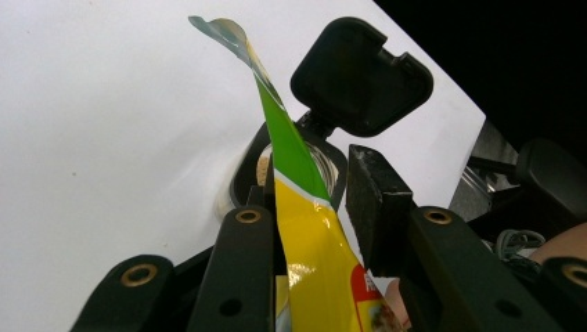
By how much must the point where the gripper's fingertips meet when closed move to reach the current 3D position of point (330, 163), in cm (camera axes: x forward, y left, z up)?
(10.6, -1.6, 0.4)

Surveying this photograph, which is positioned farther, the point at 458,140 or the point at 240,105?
the point at 458,140

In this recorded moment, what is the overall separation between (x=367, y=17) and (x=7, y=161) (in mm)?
412

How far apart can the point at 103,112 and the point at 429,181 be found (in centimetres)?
34.9

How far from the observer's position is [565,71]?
81.1 centimetres

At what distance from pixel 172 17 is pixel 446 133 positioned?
356 millimetres

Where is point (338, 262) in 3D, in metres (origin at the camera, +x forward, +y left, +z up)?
(0.082, -0.012, -0.026)

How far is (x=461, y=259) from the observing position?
6.0 cm

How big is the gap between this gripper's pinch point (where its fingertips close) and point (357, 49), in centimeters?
9.0

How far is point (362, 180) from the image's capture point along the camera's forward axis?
9.4 centimetres

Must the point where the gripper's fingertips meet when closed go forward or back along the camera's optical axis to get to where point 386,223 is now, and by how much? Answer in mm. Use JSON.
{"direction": "back", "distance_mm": 30}

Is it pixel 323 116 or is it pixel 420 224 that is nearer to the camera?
pixel 420 224

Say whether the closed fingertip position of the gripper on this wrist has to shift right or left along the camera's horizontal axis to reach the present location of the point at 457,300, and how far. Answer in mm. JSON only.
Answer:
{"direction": "right", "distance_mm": 19}

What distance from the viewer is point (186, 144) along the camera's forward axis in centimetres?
26.4

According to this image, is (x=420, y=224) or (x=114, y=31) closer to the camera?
(x=420, y=224)

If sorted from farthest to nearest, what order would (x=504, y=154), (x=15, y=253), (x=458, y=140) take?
(x=504, y=154), (x=458, y=140), (x=15, y=253)

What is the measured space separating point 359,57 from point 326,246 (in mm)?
124

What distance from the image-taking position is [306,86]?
19.7cm

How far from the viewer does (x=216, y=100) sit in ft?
0.942

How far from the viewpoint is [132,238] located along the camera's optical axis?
227mm

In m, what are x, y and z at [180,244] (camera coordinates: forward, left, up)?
(0.239, 0.090, -0.062)

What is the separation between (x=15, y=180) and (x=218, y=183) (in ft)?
0.460

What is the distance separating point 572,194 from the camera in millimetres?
351

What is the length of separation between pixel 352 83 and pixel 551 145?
0.335m

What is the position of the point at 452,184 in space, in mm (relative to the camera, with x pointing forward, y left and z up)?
(377, -200, -23)

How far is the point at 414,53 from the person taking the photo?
16.66 inches

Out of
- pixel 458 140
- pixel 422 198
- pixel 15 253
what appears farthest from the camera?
pixel 458 140
